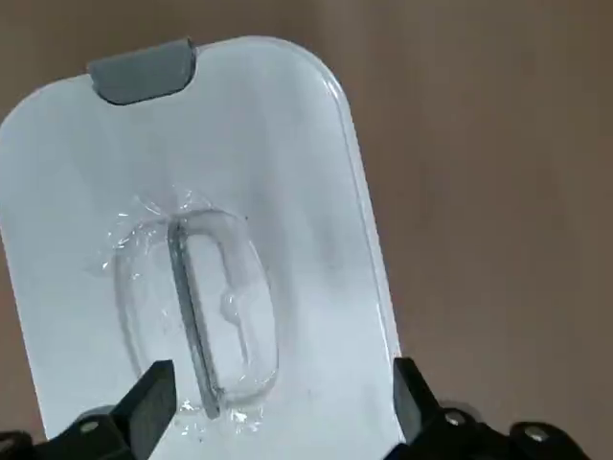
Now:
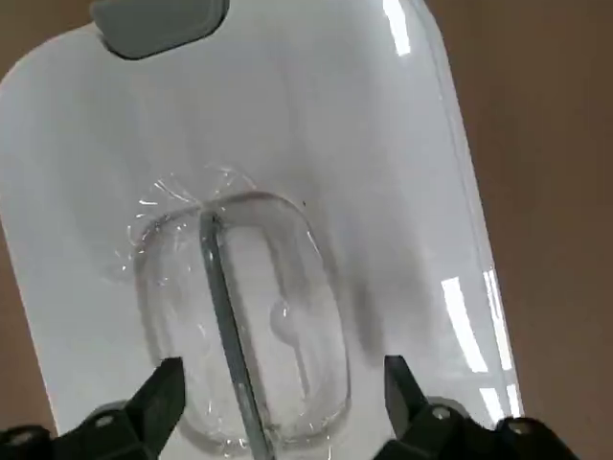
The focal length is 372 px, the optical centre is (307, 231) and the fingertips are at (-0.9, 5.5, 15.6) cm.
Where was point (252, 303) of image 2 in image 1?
[205, 291]
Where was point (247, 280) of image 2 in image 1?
[202, 274]
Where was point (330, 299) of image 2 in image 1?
[265, 290]
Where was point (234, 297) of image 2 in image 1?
[192, 287]
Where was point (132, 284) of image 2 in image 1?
[110, 276]
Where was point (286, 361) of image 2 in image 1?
[230, 335]
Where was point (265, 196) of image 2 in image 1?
[217, 212]
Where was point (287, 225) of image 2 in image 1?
[234, 234]
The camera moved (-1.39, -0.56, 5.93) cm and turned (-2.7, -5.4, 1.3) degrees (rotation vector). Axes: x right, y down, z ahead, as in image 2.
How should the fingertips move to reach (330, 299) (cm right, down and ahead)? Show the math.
Same point in image 1: (265, 290)
Lens distortion: small
Without the rotation = (265, 290) rotated by (2.7, 5.4, -1.3) degrees = (302, 272)
Disparity in x = 302 − 330 = -28 px
Pixels from centre = 302 − 307 = -5 px
Depth = (focal length × move right − pixels from centre × move ahead) ÷ disparity = (372 × (-1.39) − (-5) × 5.93) ÷ (-28) = (-517.08 − (-29.65)) ÷ (-28) = -487.43 ÷ (-28) = 17.4 cm
Right of the camera = (x − centre x) × depth ÷ focal length = (330 − 307) × 17.4 ÷ 372 = 1.1 cm
Down from the camera = (y − centre y) × depth ÷ focal length = (299 − 231) × 17.4 ÷ 372 = 3.2 cm
Offset = (right, down, depth) − fingertips = (1.1, 3.2, 17.4) − (-0.9, 5.5, 15.6) = (2.0, -2.3, 1.8) cm
Between the fingers? no
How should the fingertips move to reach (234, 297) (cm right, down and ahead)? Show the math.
Same point in image 1: (192, 287)
Lens distortion: small
Without the rotation = (192, 287) rotated by (2.7, 5.4, -1.3) degrees = (231, 270)
Disparity in y = 270 − 297 = -27 px
Pixels from centre = 270 − 231 = 39 px
Depth = (focal length × move down − pixels from centre × move ahead) ÷ disparity = (372 × (-0.56) − 39 × 5.93) ÷ (-27) = (-208.32 − 231.27) ÷ (-27) = -439.59 ÷ (-27) = 16.3 cm
Right of the camera = (x − centre x) × depth ÷ focal length = (234 − 307) × 16.3 ÷ 372 = -3.2 cm
Down from the camera = (y − centre y) × depth ÷ focal length = (297 − 231) × 16.3 ÷ 372 = 2.9 cm
Offset = (right, down, depth) − fingertips = (-3.2, 2.9, 16.3) − (-0.9, 5.5, 15.6) = (-2.3, -2.6, 0.7) cm
Between the fingers? no
